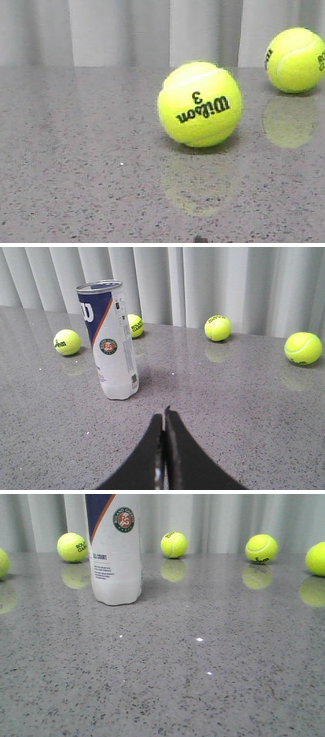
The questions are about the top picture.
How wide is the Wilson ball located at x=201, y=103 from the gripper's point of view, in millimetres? 68 mm
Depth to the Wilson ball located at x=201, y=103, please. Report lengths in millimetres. 355 mm
